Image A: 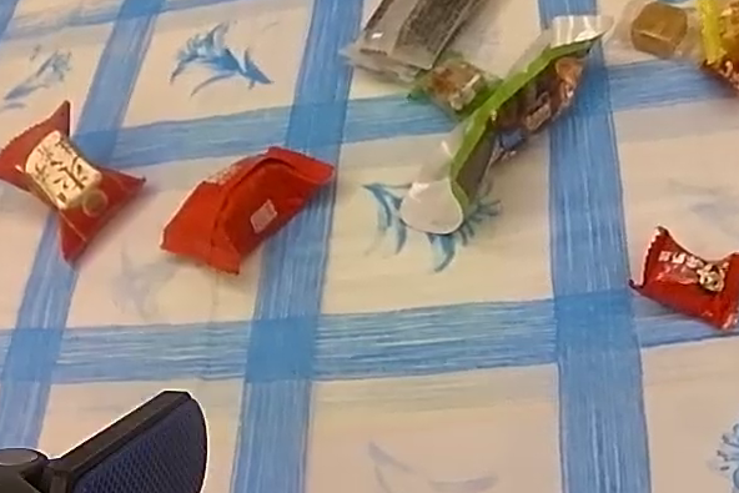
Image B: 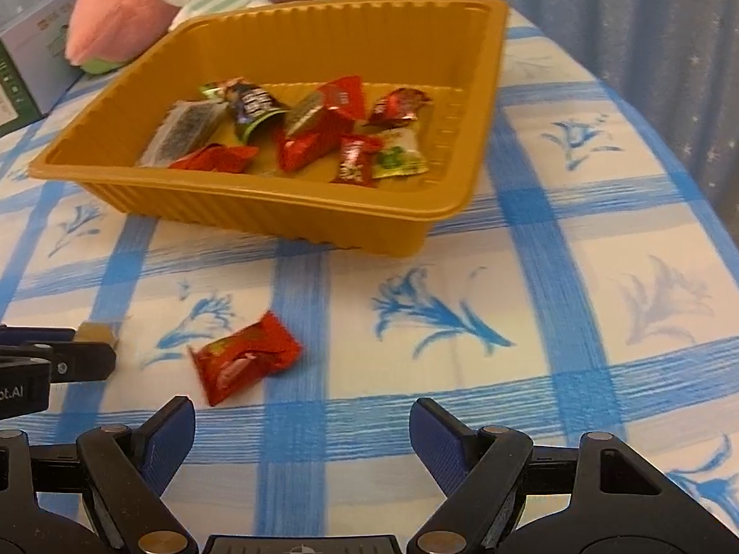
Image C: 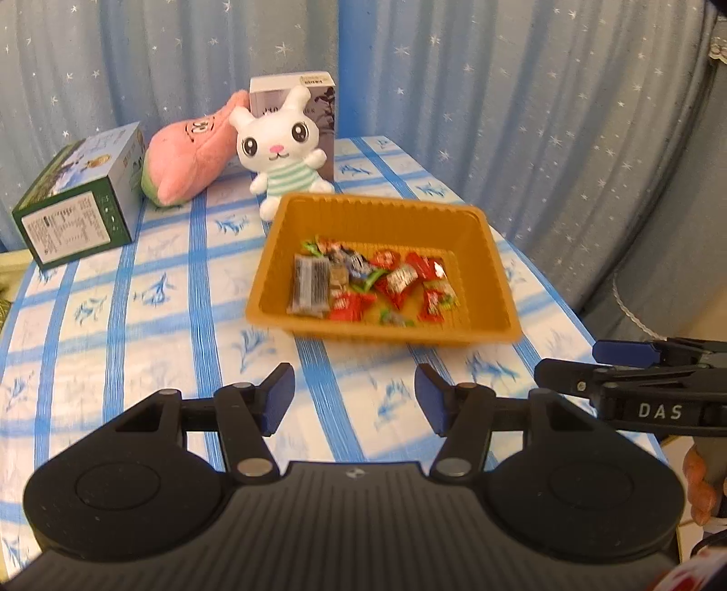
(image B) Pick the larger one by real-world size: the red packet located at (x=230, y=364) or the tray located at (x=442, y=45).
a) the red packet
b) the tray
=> b
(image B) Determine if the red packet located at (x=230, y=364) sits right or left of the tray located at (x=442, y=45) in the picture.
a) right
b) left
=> b
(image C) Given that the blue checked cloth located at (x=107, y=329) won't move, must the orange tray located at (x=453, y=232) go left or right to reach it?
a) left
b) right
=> a
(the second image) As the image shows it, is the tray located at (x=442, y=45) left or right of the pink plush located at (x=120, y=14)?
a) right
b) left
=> a
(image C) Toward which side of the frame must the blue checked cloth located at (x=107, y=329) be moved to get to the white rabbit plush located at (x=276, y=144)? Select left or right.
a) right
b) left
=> a
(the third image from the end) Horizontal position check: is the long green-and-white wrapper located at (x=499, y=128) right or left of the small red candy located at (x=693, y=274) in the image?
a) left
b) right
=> a
